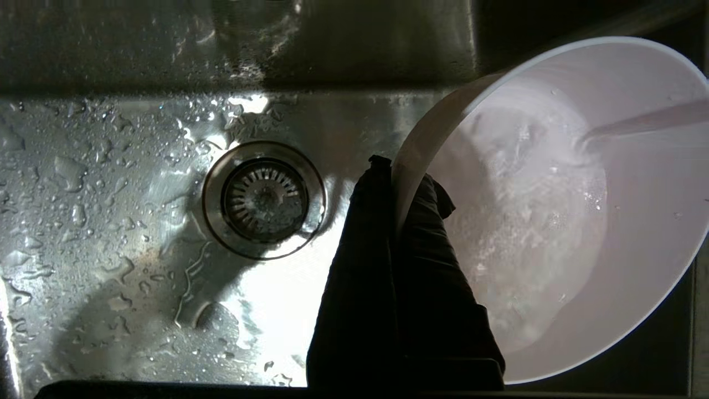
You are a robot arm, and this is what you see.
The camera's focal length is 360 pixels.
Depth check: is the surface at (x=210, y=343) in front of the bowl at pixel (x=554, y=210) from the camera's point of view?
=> no
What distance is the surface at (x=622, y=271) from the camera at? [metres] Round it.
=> Somewhere near 0.16 metres.
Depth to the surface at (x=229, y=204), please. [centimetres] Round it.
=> Around 34 centimetres.
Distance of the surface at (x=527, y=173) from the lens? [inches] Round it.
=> I'd say 6 inches.
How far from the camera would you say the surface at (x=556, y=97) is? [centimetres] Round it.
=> The depth is 15 centimetres.
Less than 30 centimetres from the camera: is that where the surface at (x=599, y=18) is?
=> yes
